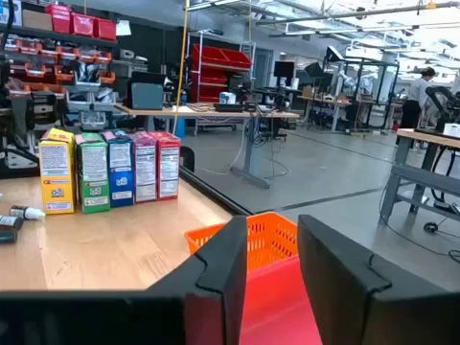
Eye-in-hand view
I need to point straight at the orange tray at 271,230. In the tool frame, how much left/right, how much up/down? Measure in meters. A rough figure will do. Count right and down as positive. [0.04, 0.18]
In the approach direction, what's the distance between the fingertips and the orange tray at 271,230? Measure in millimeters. 302
